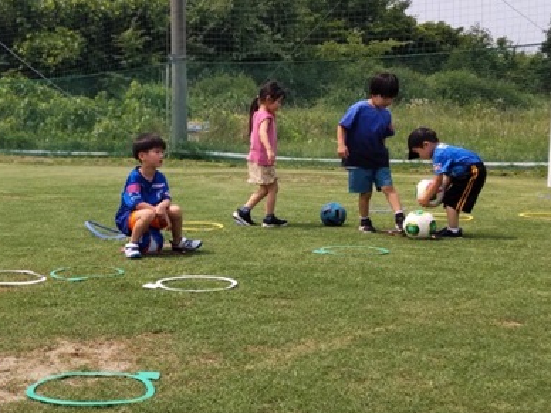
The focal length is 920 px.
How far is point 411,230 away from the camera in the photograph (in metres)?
10.4

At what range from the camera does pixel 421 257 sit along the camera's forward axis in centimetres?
898

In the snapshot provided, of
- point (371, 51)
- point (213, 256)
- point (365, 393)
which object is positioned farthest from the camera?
point (371, 51)

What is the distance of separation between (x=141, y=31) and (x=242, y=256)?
26.5 meters

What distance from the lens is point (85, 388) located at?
15.7ft

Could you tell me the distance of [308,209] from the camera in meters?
13.3

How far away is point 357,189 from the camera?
11.0m

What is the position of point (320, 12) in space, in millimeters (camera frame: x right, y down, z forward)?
(1193, -5485, 26814)

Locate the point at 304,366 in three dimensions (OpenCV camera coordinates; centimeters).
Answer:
(15, 89, 519)

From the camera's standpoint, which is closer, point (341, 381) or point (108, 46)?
point (341, 381)

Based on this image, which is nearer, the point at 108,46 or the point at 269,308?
the point at 269,308

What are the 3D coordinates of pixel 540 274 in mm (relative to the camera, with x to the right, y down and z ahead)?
(2157, 572, 8101)

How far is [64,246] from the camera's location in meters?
9.55

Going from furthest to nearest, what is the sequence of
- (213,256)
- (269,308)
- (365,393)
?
(213,256) → (269,308) → (365,393)

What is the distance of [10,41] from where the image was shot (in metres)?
37.0

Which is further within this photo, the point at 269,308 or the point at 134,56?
the point at 134,56

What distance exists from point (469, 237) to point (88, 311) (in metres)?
5.22

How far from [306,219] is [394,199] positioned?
5.10 feet

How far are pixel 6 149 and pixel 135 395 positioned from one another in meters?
25.8

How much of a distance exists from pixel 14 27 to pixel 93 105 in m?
11.7

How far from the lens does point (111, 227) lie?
11241 mm

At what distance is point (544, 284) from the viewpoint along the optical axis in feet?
25.2

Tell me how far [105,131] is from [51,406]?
2330 centimetres
